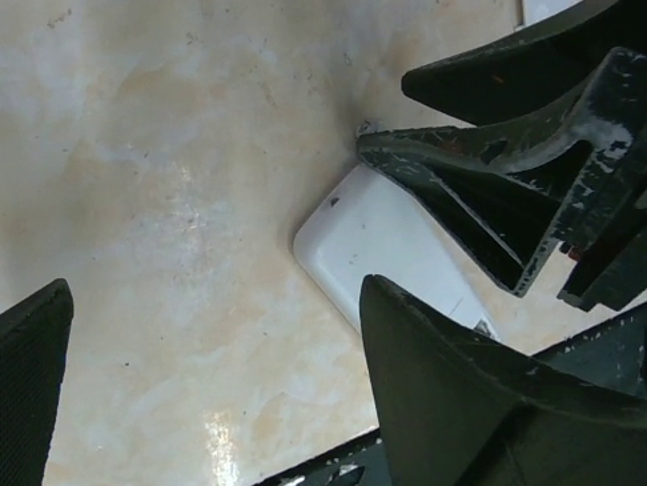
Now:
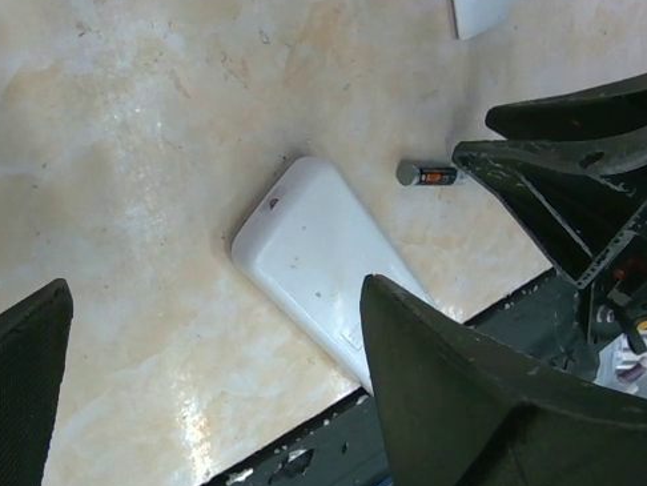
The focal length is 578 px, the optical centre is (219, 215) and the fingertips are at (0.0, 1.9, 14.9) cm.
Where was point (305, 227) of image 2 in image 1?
[364, 225]
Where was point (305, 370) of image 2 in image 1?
[361, 384]
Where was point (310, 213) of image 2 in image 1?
[370, 214]
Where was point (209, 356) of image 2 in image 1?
[273, 355]
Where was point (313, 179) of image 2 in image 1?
[373, 182]
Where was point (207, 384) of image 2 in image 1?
[268, 382]
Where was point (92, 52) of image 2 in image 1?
[196, 60]
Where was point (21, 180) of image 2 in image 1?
[125, 166]
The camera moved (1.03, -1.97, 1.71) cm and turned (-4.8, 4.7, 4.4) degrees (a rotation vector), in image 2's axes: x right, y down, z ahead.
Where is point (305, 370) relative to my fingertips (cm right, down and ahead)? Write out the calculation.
Match in image 1: (361, 384)
Lens distortion: small
Without the rotation = (361, 384) rotated by (4.8, -4.7, -4.4) degrees = (320, 321)
Shift in y = 321 − 370 = -49 px
Pixels from centre = 321 − 215 = 106 px
Depth = (focal length × move down − pixels from centre × move ahead) ÷ shift = (578 × (-1.97) − 106 × 1.71) ÷ (-49) = (-1138.66 − 181.26) ÷ (-49) = -1319.92 ÷ (-49) = 26.9 cm
Right of the camera = (x − centre x) × depth ÷ focal length = (305 − 219) × 26.9 ÷ 578 = 4.0 cm
Down from the camera = (y − centre y) × depth ÷ focal length = (370 − 215) × 26.9 ÷ 578 = 7.2 cm
Offset = (right, down, depth) − fingertips = (4.0, 7.2, 26.9) − (0.0, 1.9, 14.9) = (4.0, 5.3, 12.0) cm
Would the fingertips close on that exact spot? no
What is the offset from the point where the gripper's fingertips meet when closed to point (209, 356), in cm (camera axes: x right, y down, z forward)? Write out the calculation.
Match in image 1: (273, 355)
Lens distortion: small
Without the rotation = (273, 355) rotated by (4.8, -4.7, -4.4) degrees = (233, 301)
Shift in y = 301 − 356 = -55 px
Pixels from centre = 301 − 215 = 86 px
Depth = (focal length × move down − pixels from centre × move ahead) ÷ shift = (578 × (-1.97) − 86 × 1.71) ÷ (-55) = (-1138.66 − 147.06) ÷ (-55) = -1285.72 ÷ (-55) = 23.4 cm
Right of the camera = (x − centre x) × depth ÷ focal length = (209 − 219) × 23.4 ÷ 578 = -0.4 cm
Down from the camera = (y − centre y) × depth ÷ focal length = (356 − 215) × 23.4 ÷ 578 = 5.7 cm
Offset = (right, down, depth) − fingertips = (-0.4, 5.7, 23.4) − (0.0, 1.9, 14.9) = (-0.4, 3.8, 8.5) cm
Would the fingertips close on that exact spot? no
